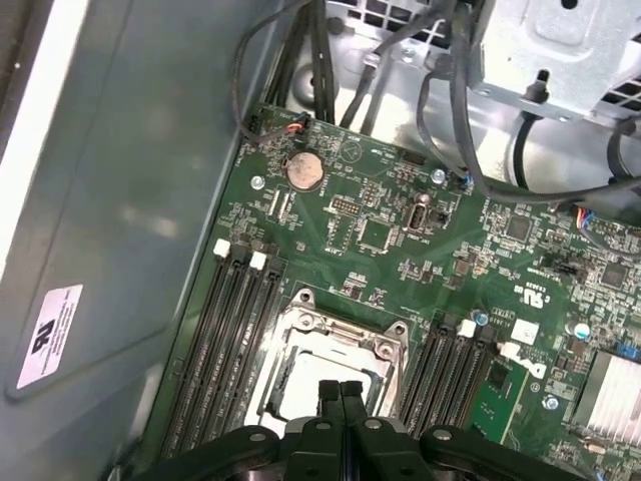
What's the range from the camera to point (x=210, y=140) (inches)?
~7.4 in
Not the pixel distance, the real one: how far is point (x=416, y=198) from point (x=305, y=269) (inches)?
~2.8 in
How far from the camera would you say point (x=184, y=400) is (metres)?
~0.227 m
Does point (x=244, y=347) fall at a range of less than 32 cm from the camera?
Yes
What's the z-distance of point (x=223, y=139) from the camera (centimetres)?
~20.6 cm
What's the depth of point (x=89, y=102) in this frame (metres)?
~0.101 m
